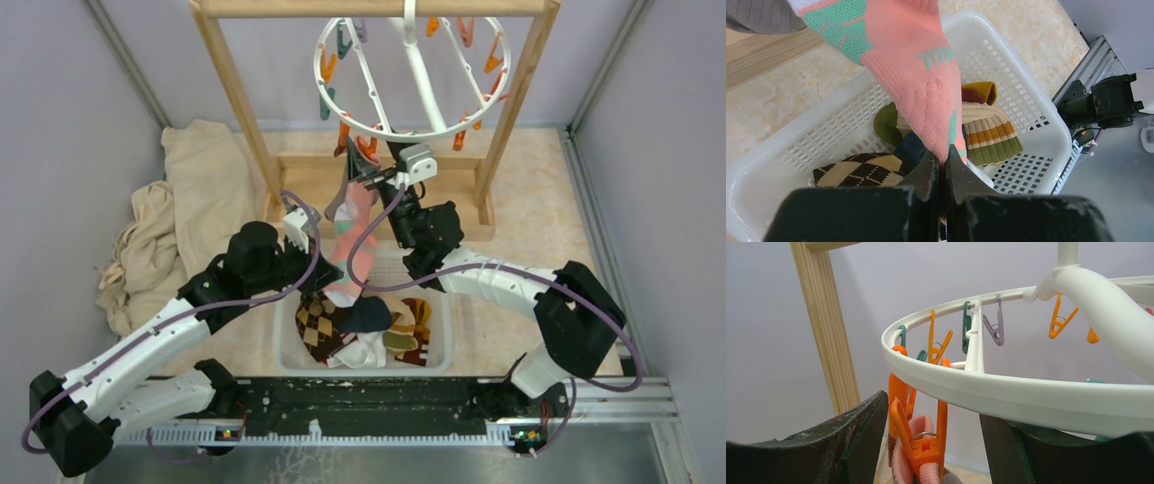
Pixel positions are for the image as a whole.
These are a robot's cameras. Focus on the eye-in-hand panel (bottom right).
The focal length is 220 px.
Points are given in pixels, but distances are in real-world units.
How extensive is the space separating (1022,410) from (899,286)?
1.982 feet

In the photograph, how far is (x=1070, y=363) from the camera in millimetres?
477

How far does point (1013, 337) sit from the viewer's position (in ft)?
1.69

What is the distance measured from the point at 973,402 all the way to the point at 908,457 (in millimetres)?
71

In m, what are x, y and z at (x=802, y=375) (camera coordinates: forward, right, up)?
(0.683, -0.435, -0.034)

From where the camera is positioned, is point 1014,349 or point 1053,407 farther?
point 1014,349

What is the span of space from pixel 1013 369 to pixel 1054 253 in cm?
26.1

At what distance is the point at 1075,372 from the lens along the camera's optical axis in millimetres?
477

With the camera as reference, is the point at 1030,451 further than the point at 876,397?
No

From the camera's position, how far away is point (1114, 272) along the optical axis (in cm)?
41.0

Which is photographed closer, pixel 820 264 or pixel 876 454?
pixel 876 454

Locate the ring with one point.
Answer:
[1008, 388]

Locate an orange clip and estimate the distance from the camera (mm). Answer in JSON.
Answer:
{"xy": [920, 444], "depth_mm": 139}

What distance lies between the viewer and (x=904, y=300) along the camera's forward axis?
62.2cm

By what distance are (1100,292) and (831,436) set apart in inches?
6.62

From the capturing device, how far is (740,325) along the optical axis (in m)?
0.54

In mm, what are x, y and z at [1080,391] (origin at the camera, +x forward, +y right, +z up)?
(68, 44, -9)

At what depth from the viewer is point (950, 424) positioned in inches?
26.48

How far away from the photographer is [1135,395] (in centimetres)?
6.2
